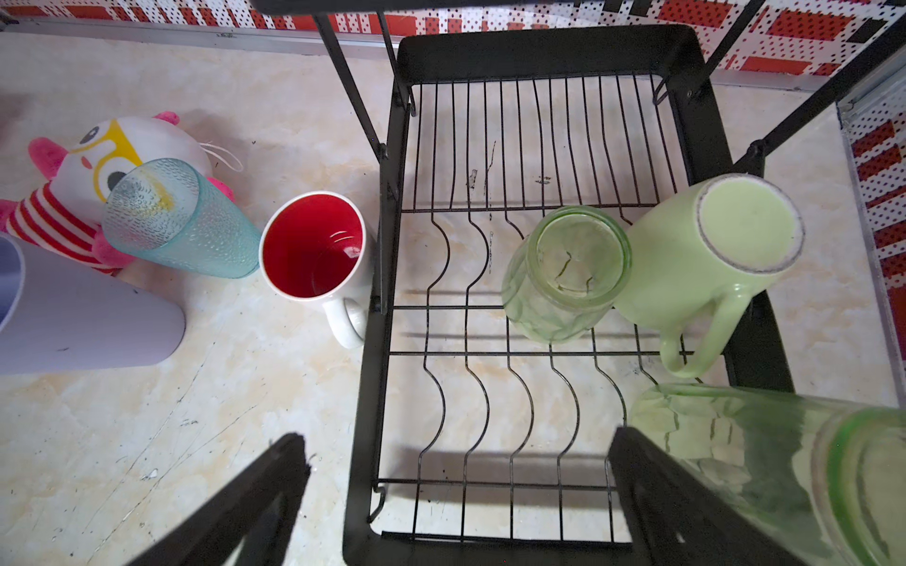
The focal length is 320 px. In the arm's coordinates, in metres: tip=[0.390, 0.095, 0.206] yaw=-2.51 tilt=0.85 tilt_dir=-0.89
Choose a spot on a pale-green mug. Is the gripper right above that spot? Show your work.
Pale-green mug: pixel (706, 255)
Where the gripper would land: (469, 431)
Offset right in the image ≈ 0.133 m
Offset up in the image ≈ 0.090 m
Image right, in the arm's axes = (cos(yaw), sin(yaw)) = (cos(-2.51), sin(-2.51)) = (-0.807, -0.590)
Image up, in the arm's axes = (-sin(yaw), cos(yaw)) = (0.590, -0.807)
Move = offset right × image right + offset up × image up = 0.133 × (-0.807, -0.590) + 0.090 × (0.590, -0.807) = (-0.054, -0.151) m
Goal = tip + move = (0.390, 0.095) + (-0.054, -0.151) = (0.336, -0.056) m
Length of the move = √((-0.054)² + (-0.151)²) = 0.160 m
Lined up (within 0.02 m)? 0.160 ≥ 0.02, so no
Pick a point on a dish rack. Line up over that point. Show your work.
Dish rack: pixel (539, 48)
Where the gripper would land: (469, 431)
Offset right in the image ≈ 0.071 m
Offset up in the image ≈ 0.328 m
Image right, in the arm's axes = (cos(yaw), sin(yaw)) = (cos(-2.51), sin(-2.51)) = (-0.807, -0.590)
Image up, in the arm's axes = (-sin(yaw), cos(yaw)) = (0.590, -0.807)
Move = offset right × image right + offset up × image up = 0.071 × (-0.807, -0.590) + 0.328 × (0.590, -0.807) = (0.136, -0.307) m
Goal = tip + move = (0.390, 0.095) + (0.136, -0.307) = (0.526, -0.212) m
Length of the move = √(0.136² + (-0.307)²) = 0.336 m
Lined up before the move (within 0.02 m)? 0.336 ≥ 0.02, so no
